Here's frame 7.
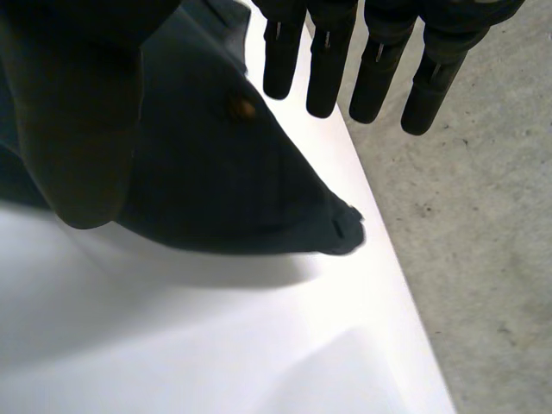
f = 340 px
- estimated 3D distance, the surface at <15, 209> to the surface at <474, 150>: 54.0 centimeters
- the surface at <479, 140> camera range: 48.9 centimeters
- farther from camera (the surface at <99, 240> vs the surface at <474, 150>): the surface at <474, 150>
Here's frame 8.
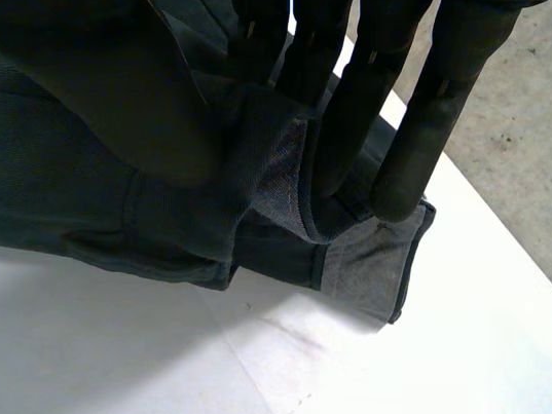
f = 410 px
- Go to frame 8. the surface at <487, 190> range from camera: 59.1 centimeters
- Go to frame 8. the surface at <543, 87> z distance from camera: 52.3 centimeters
